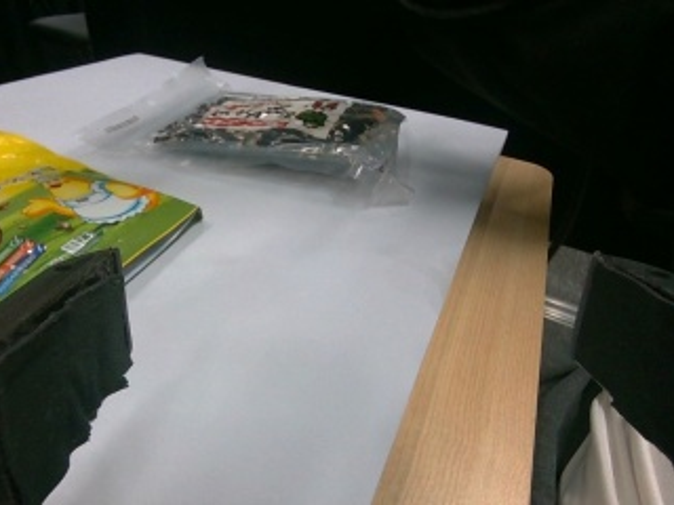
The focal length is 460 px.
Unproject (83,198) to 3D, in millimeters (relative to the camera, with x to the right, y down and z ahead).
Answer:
(-151, -32, 261)

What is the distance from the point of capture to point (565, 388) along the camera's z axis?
0.875ft

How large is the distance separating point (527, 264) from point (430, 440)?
0.181m

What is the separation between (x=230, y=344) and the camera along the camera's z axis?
21.2 cm

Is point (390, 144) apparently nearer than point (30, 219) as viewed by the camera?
No

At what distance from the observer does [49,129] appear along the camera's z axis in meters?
0.381

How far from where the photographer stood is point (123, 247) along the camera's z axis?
0.764 feet

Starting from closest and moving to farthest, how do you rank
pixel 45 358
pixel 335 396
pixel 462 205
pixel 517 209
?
1. pixel 45 358
2. pixel 335 396
3. pixel 462 205
4. pixel 517 209

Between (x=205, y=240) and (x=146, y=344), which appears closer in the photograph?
(x=146, y=344)

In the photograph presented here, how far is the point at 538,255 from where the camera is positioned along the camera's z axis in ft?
1.153

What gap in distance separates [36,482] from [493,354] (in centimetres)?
23.8

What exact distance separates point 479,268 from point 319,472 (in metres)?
0.203

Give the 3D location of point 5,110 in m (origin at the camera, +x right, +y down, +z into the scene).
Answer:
(-0.310, -0.133, 0.405)

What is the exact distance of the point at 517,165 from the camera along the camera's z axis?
486 millimetres

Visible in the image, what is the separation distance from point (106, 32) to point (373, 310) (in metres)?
1.410

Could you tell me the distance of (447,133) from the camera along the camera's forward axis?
0.474 metres

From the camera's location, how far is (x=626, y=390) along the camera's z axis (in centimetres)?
8.0

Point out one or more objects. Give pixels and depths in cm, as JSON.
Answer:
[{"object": "snack bag", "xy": [283, 127], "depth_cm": 35.6}, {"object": "sheet", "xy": [283, 316], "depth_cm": 23.2}]
